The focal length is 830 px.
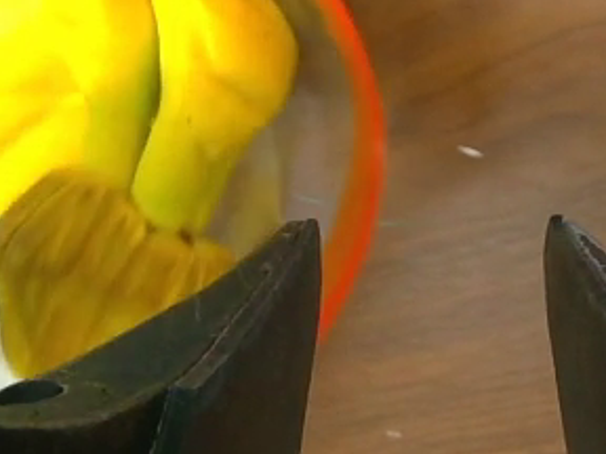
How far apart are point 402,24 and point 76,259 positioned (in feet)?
0.41

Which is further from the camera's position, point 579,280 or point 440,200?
point 440,200

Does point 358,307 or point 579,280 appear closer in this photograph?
point 579,280

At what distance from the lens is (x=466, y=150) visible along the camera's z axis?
0.845 feet

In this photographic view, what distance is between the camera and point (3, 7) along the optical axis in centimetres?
19.7

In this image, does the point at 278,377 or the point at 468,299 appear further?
the point at 468,299

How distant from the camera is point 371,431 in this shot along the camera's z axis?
0.31m

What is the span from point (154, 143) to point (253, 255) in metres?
0.08

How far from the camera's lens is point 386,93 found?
26.3 cm

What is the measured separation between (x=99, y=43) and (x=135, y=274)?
0.05 m

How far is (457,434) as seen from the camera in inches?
11.57

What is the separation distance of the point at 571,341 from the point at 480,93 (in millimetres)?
144

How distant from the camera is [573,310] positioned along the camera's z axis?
0.379ft

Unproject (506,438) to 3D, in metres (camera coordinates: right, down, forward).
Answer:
(0.070, 0.073, 0.286)

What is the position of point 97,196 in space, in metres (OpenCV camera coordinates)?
(-0.044, -0.007, 0.189)

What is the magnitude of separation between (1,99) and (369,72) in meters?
0.11

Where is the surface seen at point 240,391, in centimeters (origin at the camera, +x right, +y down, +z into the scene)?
(-0.6, 1.8, 9.4)

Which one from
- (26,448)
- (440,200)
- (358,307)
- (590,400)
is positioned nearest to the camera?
(26,448)

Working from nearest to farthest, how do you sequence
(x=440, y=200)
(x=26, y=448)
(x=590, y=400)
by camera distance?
1. (x=26, y=448)
2. (x=590, y=400)
3. (x=440, y=200)

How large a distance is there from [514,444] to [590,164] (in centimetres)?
10.4

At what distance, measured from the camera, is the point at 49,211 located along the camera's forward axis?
0.604ft

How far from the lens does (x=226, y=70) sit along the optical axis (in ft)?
0.66

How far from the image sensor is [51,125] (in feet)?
0.65
